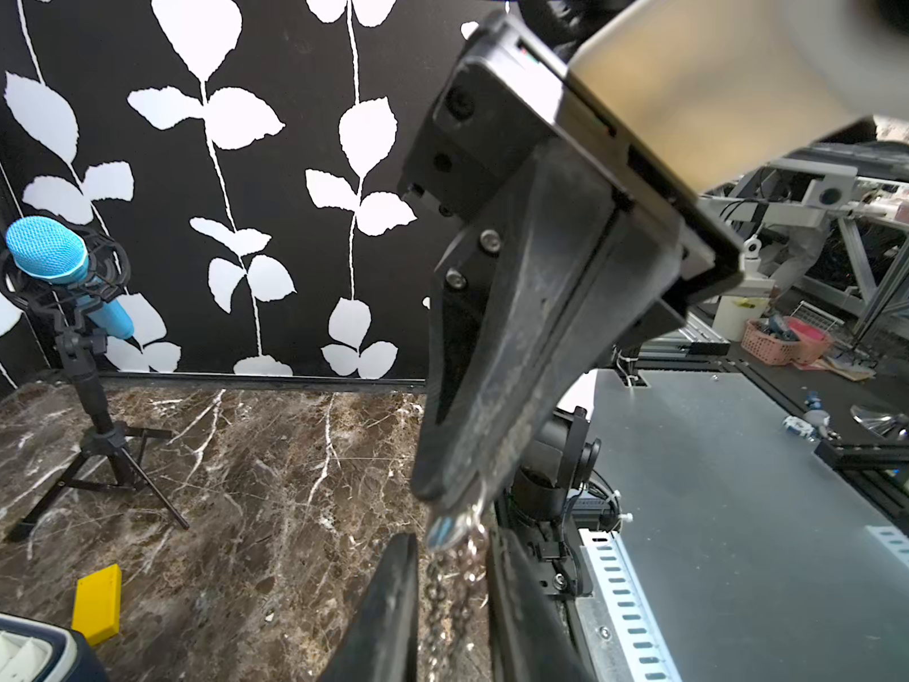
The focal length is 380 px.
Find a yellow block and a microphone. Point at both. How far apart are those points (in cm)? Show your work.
Yellow block: at (95, 621), depth ≈ 32.8 cm
Microphone: at (50, 254), depth ≈ 33.7 cm
Offset across the image ≈ 30.2 cm
Depth offset = 33.7 - 32.8 = 0.9 cm
Straight-line distance = √(offset across the image² + depth offset²) = √(30.2² + 0.9²) = 30.2 cm
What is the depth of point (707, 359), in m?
0.819
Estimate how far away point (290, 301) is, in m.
0.671
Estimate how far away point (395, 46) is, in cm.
51.7
